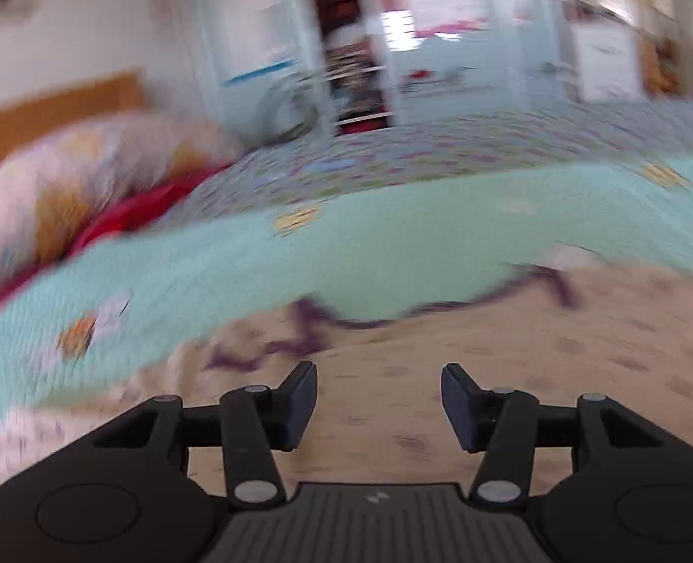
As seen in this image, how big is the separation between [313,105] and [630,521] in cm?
235.3

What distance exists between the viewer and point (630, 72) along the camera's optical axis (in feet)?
5.279

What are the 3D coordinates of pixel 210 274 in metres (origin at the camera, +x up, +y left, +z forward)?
(0.009, 0.185, 0.538)

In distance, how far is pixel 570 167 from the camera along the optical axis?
57.3 centimetres

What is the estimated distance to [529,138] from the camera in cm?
78.5

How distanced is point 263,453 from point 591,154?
2.493 ft

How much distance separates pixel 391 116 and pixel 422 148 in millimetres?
1341

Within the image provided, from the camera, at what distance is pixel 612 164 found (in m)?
0.541

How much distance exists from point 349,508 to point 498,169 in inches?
27.09

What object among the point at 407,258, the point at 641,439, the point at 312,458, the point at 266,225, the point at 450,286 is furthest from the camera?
the point at 266,225

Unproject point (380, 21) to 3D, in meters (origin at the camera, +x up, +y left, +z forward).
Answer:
(1.348, -0.154, 1.841)

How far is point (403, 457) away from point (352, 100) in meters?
2.249

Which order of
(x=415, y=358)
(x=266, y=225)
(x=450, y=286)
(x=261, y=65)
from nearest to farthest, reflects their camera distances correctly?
(x=415, y=358), (x=450, y=286), (x=266, y=225), (x=261, y=65)

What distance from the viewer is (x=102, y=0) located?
4.314 ft

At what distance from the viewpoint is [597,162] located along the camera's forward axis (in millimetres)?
573

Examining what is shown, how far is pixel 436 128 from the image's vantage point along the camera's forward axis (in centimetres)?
105.3

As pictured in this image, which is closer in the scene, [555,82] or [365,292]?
[365,292]

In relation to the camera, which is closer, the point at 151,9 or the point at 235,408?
the point at 235,408

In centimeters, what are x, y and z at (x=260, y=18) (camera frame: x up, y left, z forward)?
(145.8, 51.0, 194.1)

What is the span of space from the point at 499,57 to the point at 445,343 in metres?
2.060

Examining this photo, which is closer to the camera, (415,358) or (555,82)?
(415,358)

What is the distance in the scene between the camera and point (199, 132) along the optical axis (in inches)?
49.35

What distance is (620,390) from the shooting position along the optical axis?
199 mm
